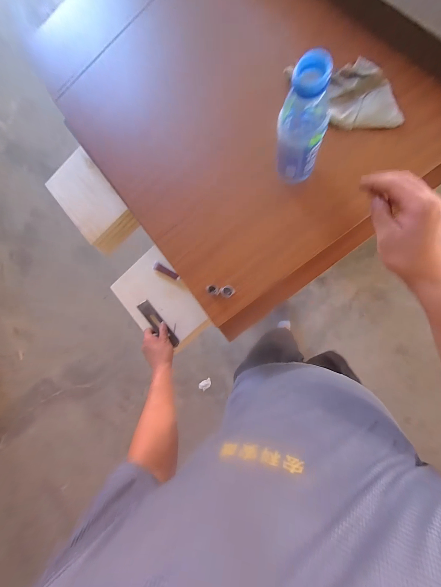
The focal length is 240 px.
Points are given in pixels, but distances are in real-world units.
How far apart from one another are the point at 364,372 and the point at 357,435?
1291 millimetres

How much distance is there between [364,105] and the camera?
0.423 m

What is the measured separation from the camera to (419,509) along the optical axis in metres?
0.198

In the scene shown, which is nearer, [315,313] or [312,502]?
[312,502]

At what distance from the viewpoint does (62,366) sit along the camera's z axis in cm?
161.1

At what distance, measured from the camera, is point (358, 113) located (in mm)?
425

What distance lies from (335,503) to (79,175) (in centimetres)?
92.9

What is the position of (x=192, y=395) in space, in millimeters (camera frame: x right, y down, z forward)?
(-177, 647, 1498)

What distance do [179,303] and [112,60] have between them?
1.876 ft

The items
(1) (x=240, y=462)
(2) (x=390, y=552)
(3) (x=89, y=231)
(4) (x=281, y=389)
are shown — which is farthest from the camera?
(3) (x=89, y=231)

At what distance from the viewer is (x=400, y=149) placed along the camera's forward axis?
423mm

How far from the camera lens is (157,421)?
0.488 m

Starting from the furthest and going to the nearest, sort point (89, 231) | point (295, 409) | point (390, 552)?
point (89, 231)
point (295, 409)
point (390, 552)

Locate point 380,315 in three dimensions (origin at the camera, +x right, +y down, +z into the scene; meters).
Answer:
(0.876, 0.121, 1.303)

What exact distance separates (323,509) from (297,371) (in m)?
0.274

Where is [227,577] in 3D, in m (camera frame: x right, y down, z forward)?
(0.005, 0.188, 0.157)

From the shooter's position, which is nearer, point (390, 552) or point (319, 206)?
point (390, 552)

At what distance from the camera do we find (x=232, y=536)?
0.586 ft

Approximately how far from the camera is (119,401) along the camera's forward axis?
66.80 inches

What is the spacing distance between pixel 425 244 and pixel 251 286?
10.67 inches

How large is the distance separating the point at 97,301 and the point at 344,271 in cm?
157.1

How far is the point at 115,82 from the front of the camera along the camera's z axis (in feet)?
1.710

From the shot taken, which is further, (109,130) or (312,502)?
(109,130)
